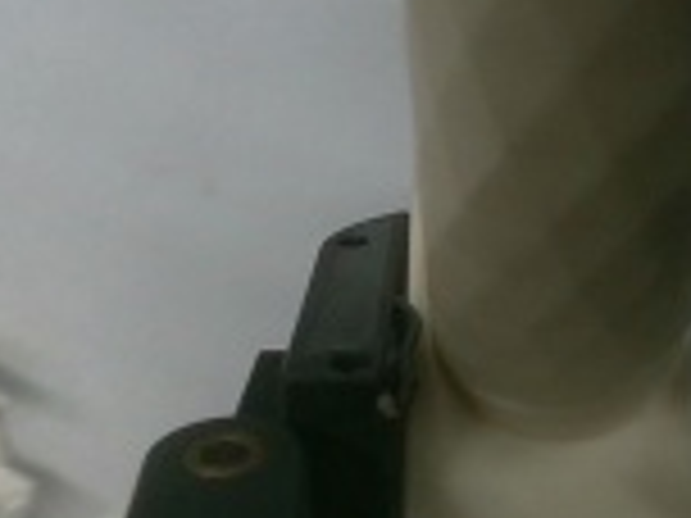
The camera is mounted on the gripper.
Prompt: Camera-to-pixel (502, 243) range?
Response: Approximately 6 centimeters.

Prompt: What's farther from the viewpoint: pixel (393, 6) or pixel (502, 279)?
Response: Pixel (393, 6).

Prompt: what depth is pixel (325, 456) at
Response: Approximately 8 centimeters.

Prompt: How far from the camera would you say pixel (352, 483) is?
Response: Approximately 8 centimeters.

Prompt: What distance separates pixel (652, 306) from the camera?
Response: Approximately 7 centimeters.

